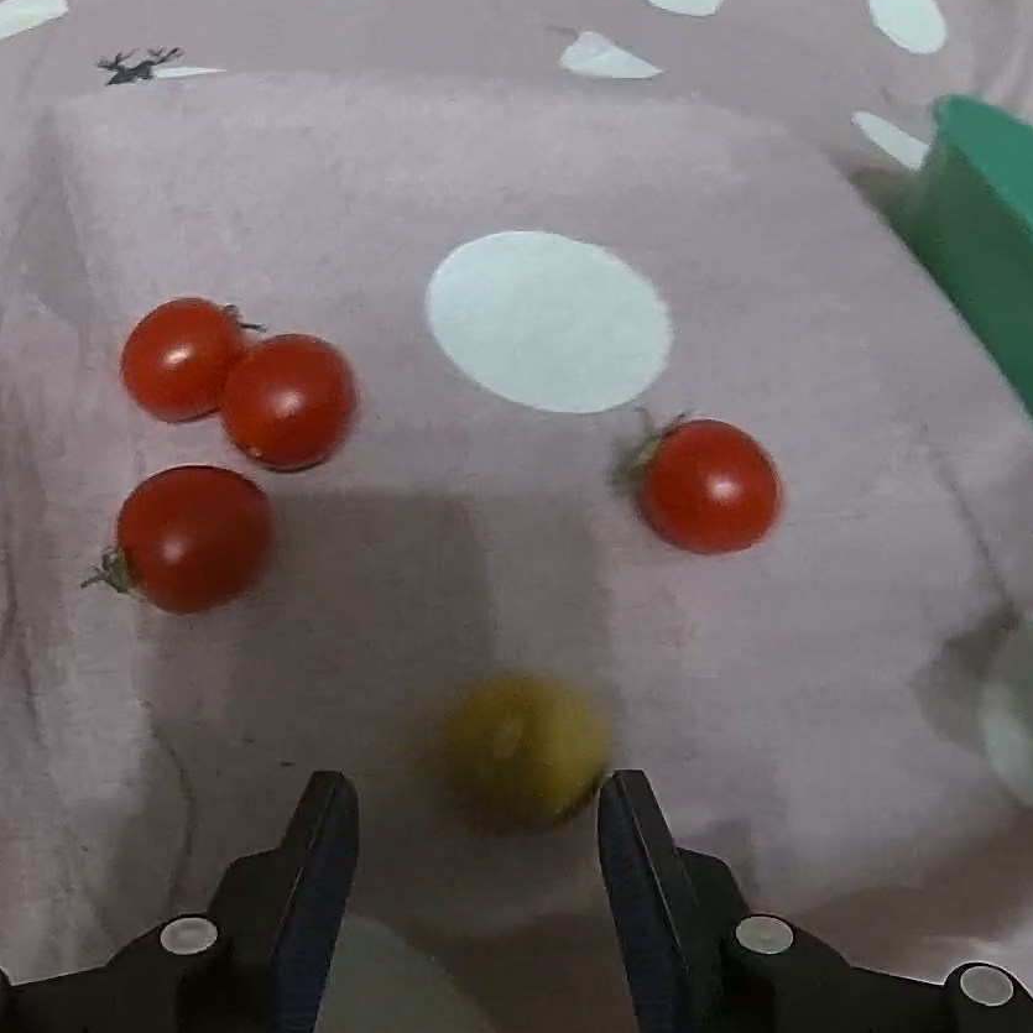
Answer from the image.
(1) How much jaw opening does the brown-yellow round fruit near (525, 740) require? Measure in millimetres. A rough figure will do.
Solution: 30 millimetres
